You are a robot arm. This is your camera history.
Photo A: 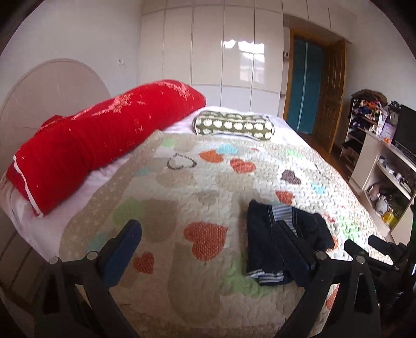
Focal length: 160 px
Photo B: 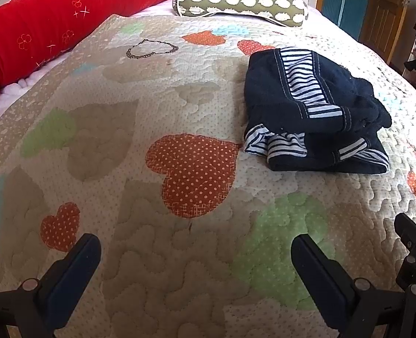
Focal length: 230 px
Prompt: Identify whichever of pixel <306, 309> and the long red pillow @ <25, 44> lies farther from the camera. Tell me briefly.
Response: The long red pillow @ <25, 44> is farther.

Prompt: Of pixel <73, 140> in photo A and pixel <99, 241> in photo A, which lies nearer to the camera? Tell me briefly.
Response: Pixel <99, 241> in photo A, I think.

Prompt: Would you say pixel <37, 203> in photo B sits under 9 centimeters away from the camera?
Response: no

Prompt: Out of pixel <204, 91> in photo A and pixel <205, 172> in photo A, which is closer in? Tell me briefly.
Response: It's pixel <205, 172> in photo A.

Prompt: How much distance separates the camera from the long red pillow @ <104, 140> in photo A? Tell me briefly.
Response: Estimated at 45.2 centimeters.

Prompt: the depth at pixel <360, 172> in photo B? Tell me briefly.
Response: Looks like 19.8 centimeters.

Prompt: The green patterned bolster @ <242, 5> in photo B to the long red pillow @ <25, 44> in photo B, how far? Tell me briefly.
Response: Estimated: 57.4 centimeters.

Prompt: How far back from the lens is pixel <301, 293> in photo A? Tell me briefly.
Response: About 18.1 centimeters.

